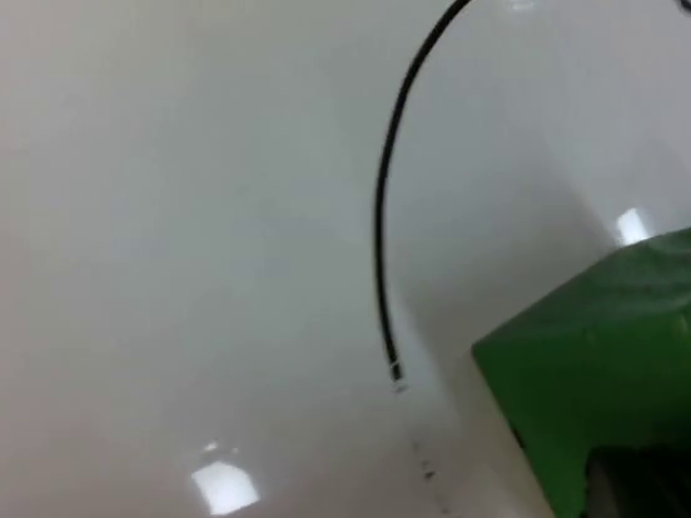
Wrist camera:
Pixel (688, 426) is 2 inches above the table.
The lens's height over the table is 5 inches.
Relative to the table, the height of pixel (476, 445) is 0 inches.
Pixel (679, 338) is 2 inches above the table.
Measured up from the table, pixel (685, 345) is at 2 inches.
